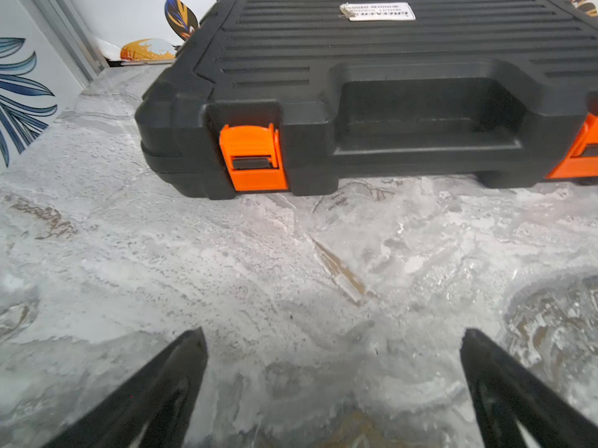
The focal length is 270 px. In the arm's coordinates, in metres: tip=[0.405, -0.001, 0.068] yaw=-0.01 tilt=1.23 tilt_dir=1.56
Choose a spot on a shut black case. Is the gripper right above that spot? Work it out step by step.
Shut black case: pixel (412, 89)
Going straight down, the gripper lands at: (334, 383)
Error right in the image ≈ 0.056 m
Error up in the image ≈ 0.149 m
Image right, in the arm's axes = (cos(yaw), sin(yaw)) = (cos(-0.01), sin(-0.01)) = (1.000, -0.010)
Image up, in the arm's axes = (-sin(yaw), cos(yaw)) = (0.010, 1.000)
Move = error right × image right + error up × image up = 0.056 × (1.000, -0.010) + 0.149 × (0.010, 1.000) = (0.057, 0.148) m
Goal = tip + move = (0.405, -0.001) + (0.057, 0.148) = (0.462, 0.147) m
Distance to move = √(0.057² + 0.148²) = 0.159 m
Lined up (within 0.02 m)? 0.159 ≥ 0.02, so no
